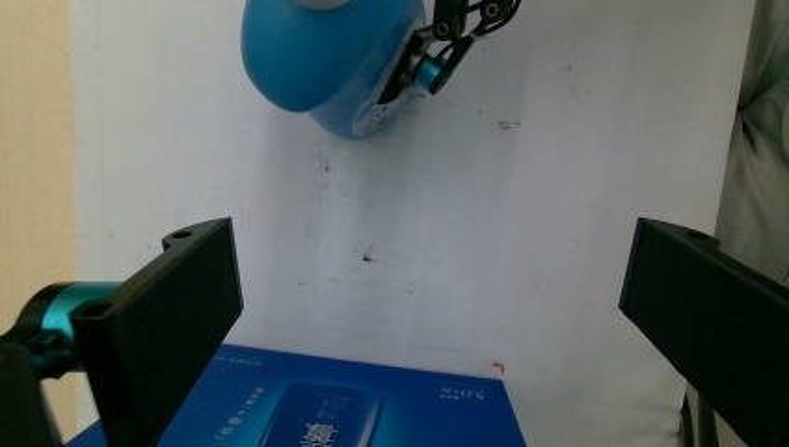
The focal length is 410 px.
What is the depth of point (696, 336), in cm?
7.7
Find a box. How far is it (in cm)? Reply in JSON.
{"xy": [272, 399], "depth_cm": 26.3}
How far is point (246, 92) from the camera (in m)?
0.308
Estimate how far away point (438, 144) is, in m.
0.304
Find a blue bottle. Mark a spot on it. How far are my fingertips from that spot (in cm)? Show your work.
Where the fingertips would meet: pixel (429, 250), depth ≈ 11.4 cm
Blue bottle: pixel (320, 45), depth ≈ 14.9 cm
Ahead = object depth - fingertip depth = 14.9 - 11.4 = 3.5 cm
Right of the fingertips ≈ -3.7 cm
Down from the fingertips ≈ -7.3 cm
Distance = √(ahead² + right² + down²) = √(3.5² + (-3.7)² + (-7.3)²) = 8.9 cm
